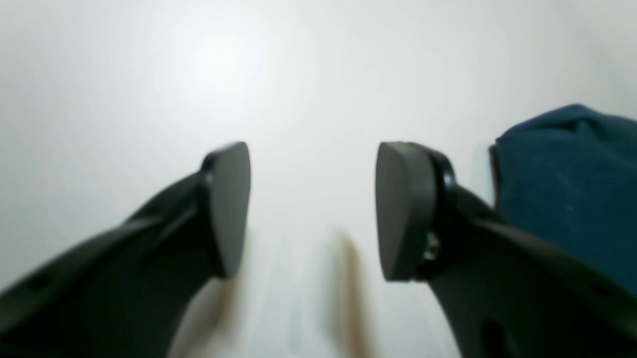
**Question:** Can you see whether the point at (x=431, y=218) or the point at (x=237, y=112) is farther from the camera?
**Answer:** The point at (x=237, y=112).

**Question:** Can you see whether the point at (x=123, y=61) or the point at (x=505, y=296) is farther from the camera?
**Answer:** The point at (x=123, y=61).

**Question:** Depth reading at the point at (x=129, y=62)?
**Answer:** 14.7 cm.

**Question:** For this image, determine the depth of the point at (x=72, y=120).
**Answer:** 13.7 cm.

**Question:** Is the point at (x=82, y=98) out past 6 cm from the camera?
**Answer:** Yes.

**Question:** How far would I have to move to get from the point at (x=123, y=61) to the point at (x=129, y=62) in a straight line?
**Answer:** 0.3 cm.

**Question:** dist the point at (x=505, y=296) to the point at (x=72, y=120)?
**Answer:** 16.6 cm.

